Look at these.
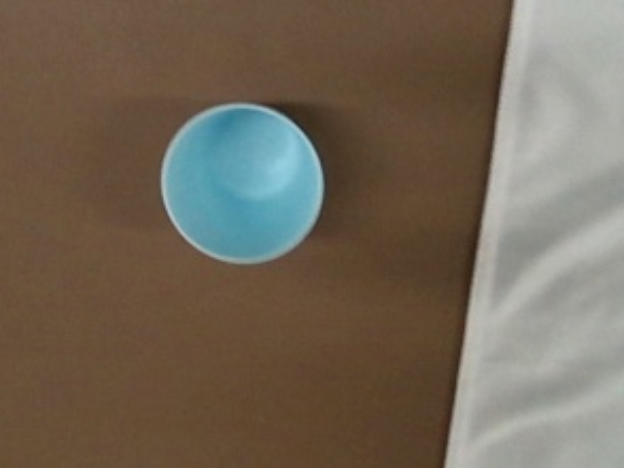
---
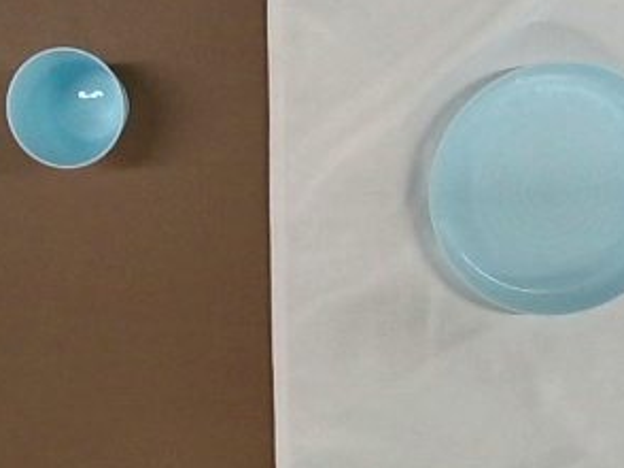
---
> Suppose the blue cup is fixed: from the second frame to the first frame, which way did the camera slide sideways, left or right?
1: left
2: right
1
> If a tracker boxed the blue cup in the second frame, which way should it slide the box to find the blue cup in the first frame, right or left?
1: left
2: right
2
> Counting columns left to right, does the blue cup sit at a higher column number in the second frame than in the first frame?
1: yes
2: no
2
